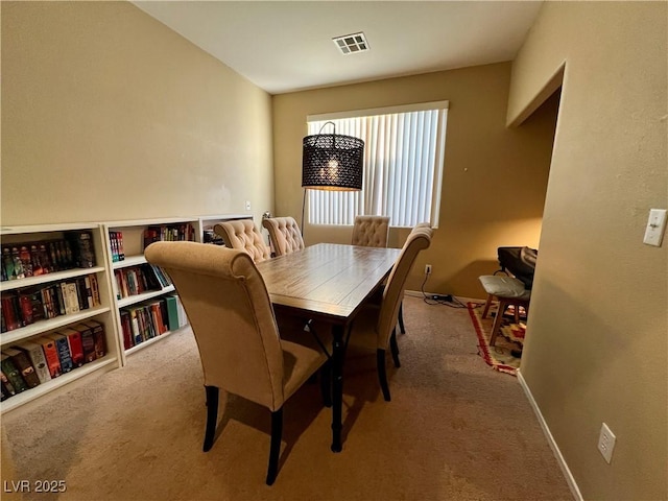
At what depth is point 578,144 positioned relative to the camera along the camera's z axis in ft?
4.41

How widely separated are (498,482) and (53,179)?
2.97 metres

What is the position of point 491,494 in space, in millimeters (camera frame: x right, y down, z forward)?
(662, 1028, 1146)

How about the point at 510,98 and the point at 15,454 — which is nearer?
the point at 15,454

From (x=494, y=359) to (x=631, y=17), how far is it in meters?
2.05

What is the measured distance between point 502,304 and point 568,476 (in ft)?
4.11

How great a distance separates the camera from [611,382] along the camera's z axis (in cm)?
100

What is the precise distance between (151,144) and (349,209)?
7.67 ft

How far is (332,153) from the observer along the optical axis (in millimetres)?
2227

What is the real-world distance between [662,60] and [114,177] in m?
2.99

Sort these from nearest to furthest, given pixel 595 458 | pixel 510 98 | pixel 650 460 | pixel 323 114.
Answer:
pixel 650 460 → pixel 595 458 → pixel 510 98 → pixel 323 114

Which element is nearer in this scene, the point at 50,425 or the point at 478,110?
the point at 50,425

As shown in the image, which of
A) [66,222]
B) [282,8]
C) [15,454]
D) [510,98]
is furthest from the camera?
[510,98]

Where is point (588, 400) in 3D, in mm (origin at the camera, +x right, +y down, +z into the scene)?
(1052, 620, 1125)

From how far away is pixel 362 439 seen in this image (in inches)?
54.9

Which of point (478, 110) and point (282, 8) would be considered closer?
point (282, 8)

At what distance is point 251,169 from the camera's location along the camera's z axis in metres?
3.61

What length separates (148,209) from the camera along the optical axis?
2.36 m

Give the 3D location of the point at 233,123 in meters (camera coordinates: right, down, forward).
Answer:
(-1.20, -1.51, 3.24)

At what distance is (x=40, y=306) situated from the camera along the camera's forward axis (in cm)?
163

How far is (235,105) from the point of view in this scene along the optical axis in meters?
3.24

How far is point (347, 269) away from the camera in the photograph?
1889 millimetres

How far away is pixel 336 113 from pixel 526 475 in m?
3.78
